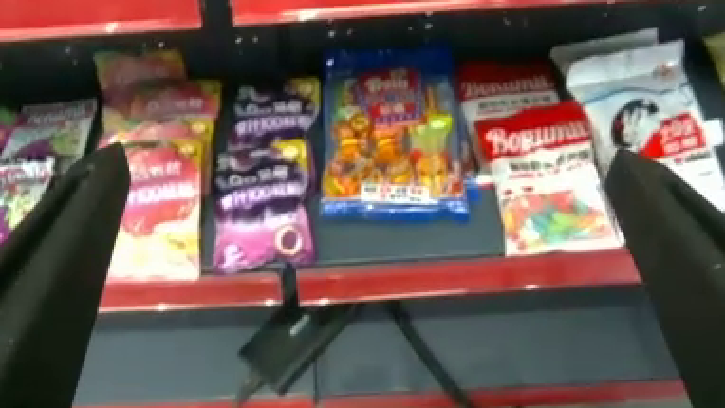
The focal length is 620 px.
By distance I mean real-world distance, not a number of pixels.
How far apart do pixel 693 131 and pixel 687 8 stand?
183 mm

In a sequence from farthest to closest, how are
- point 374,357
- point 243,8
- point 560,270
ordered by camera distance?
point 374,357 → point 560,270 → point 243,8

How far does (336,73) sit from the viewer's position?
760 millimetres

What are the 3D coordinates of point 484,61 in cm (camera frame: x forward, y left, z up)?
(80.4, -15.5, 18.0)

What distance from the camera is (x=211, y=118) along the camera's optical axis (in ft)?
2.451

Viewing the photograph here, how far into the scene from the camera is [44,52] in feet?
2.564

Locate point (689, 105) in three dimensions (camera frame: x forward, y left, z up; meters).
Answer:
(0.717, -0.367, 0.110)

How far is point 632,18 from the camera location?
2.587 feet

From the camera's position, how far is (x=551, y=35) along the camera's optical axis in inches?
31.39

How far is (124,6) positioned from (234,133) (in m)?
0.404

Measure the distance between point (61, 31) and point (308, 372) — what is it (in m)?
0.754

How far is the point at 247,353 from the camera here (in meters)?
0.955

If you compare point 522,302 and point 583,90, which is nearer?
point 583,90

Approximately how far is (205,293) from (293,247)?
11.3cm

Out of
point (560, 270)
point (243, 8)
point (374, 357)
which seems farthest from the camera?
point (374, 357)

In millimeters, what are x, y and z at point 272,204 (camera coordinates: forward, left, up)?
(690, 102, -2)

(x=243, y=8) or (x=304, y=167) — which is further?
(x=304, y=167)

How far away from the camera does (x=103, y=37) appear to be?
2.519 feet

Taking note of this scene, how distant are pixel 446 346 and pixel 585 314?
235 millimetres

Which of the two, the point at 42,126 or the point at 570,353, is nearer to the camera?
the point at 42,126

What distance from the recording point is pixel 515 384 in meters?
0.998

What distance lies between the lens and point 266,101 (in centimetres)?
76.3
